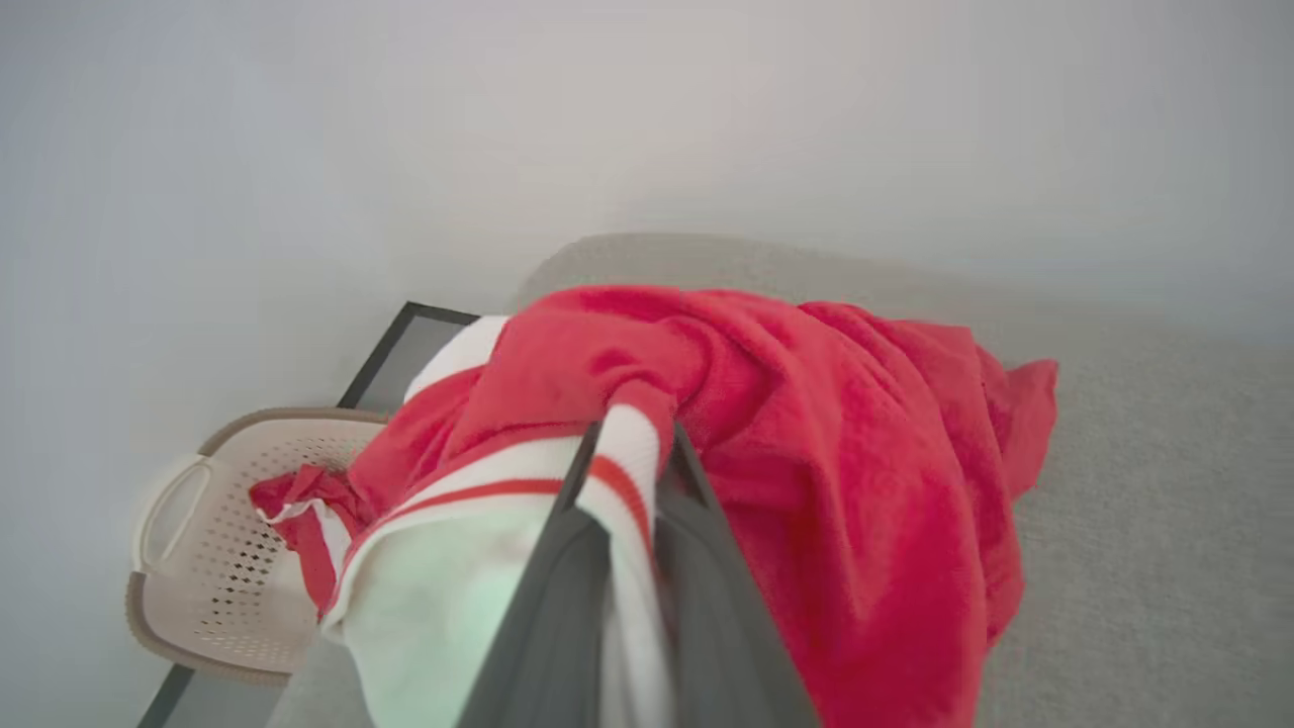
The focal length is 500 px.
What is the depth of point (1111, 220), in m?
0.308
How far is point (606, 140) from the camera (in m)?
0.394
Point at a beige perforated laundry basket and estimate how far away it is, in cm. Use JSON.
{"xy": [217, 603], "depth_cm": 49.2}
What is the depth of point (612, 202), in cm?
44.8
